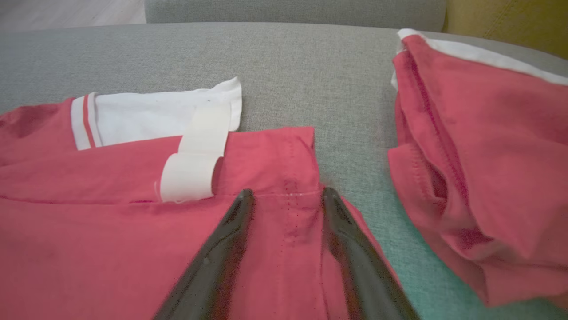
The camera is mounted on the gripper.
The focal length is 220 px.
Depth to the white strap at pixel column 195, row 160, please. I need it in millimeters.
109 millimeters
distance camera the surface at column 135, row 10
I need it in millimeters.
985 millimeters
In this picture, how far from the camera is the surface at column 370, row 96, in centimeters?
16.6 centimeters
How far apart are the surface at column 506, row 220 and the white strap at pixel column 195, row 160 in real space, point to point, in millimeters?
135 millimeters
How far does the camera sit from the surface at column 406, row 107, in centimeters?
11.8 centimeters
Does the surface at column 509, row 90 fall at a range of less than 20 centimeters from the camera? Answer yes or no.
Yes
